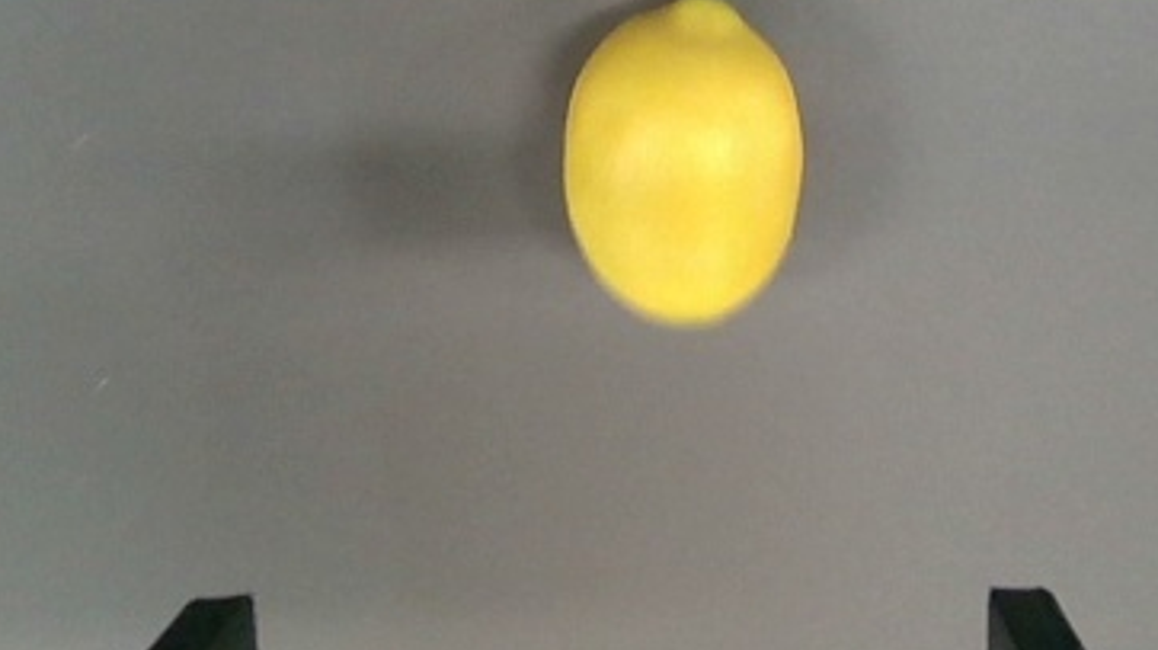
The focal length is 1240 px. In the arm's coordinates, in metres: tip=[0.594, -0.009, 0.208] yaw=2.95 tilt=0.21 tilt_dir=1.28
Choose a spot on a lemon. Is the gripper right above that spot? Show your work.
Lemon: pixel (686, 132)
Going straight down, the gripper lands at: (668, 198)
Gap right in the picture: about 0.005 m
Gap up in the picture: about 0.016 m
Picture right, in the arm's axes = (cos(yaw), sin(yaw)) = (cos(2.95), sin(2.95)) = (-0.982, 0.190)
Picture up, in the arm's axes = (-sin(yaw), cos(yaw)) = (-0.190, -0.982)
Move = gap right * picture right + gap up * picture up = 0.005 * (-0.982, 0.190) + 0.016 * (-0.190, -0.982) = (-0.008, -0.015) m
Goal = tip + move = (0.594, -0.009) + (-0.008, -0.015) = (0.586, -0.024) m
Length of the move = sqrt((-0.008)^2 + (-0.015)^2) = 0.017 m
Lined up (within 0.02 m)? 0.017 < 0.02, so yes
